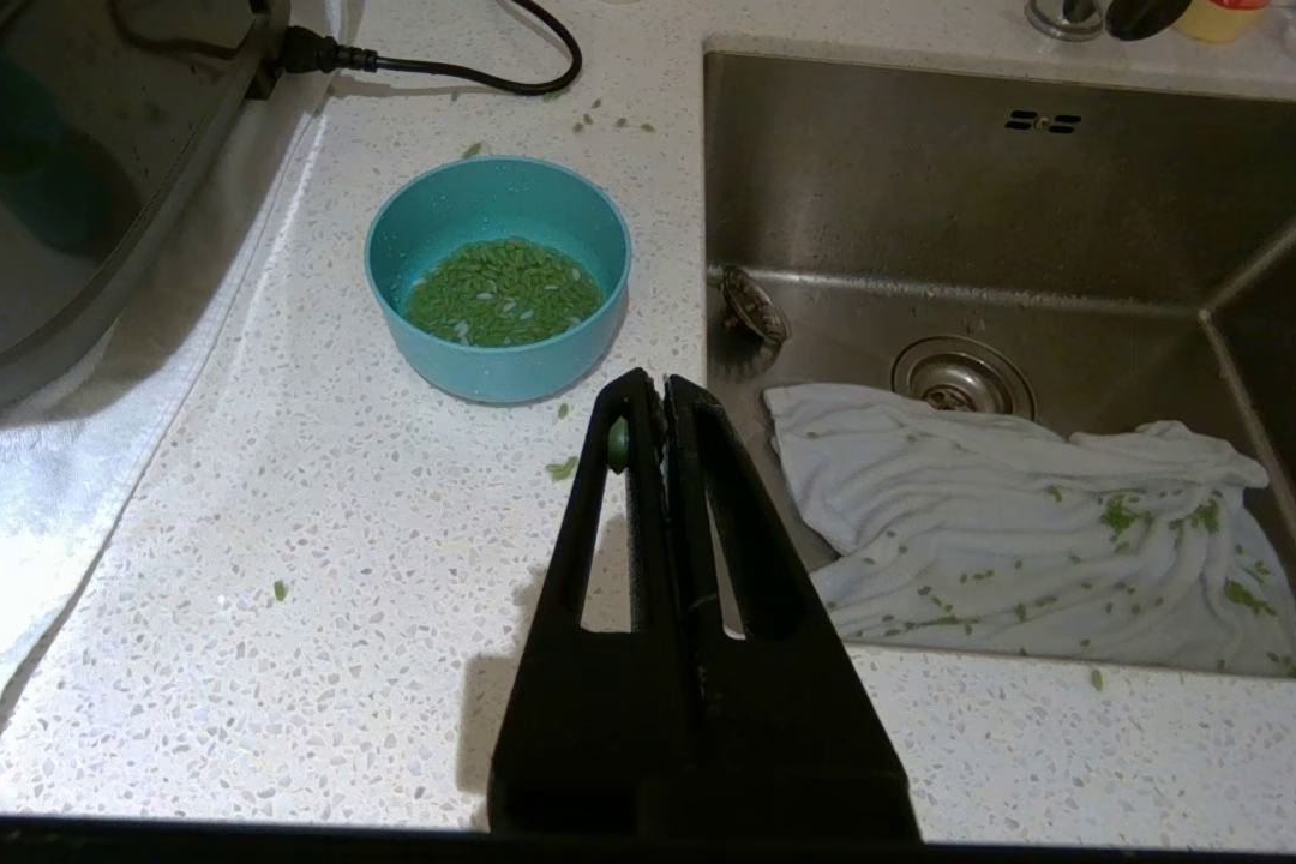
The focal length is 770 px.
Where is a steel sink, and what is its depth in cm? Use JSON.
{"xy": [967, 181], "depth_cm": 53.3}
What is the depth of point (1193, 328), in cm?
59.9
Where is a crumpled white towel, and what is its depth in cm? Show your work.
Position in the image: (1027, 528)
Edge pixels: (796, 509), (1274, 548)
Size in the image = √((1274 − 796)² + (548 − 509)²) = 480 px
True size ≈ 33.4 cm
Depth = focal length × true size / size in the image = 770 × 33.4 / 480 = 53.6 cm
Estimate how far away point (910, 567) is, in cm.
46.6
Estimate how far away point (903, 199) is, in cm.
54.7
